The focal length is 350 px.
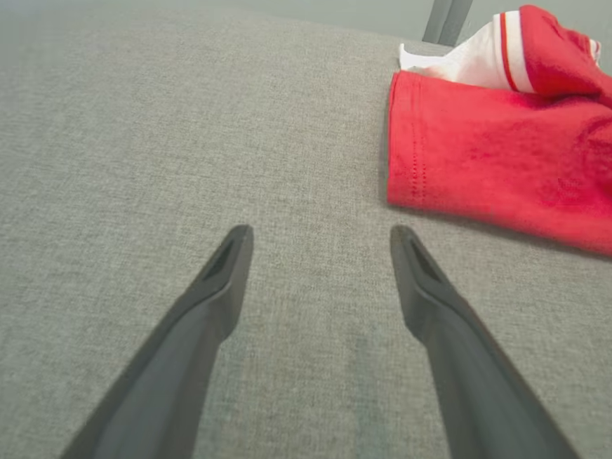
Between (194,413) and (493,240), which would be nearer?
(194,413)

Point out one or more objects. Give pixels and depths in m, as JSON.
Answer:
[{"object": "garment", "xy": [535, 158], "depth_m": 0.176}]

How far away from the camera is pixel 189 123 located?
0.206 meters

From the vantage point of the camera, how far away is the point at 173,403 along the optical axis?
2.46 inches

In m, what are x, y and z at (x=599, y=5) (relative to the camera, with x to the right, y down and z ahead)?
(0.530, -0.403, 0.565)

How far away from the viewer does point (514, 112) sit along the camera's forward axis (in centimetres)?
19.1

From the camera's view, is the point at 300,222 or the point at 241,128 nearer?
the point at 300,222

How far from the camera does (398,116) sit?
0.194 metres

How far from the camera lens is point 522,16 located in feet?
0.696

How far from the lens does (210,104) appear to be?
22.0 centimetres

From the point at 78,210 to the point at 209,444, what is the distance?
4.66 inches

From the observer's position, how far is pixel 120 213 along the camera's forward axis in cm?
16.2

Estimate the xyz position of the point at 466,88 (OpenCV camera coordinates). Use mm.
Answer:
(111, -98, 229)

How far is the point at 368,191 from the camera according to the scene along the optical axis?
0.184 metres

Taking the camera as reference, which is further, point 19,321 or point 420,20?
point 420,20

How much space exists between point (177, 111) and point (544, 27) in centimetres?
24.2

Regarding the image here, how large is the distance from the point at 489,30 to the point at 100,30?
313mm

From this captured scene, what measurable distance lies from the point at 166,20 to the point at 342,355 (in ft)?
1.112
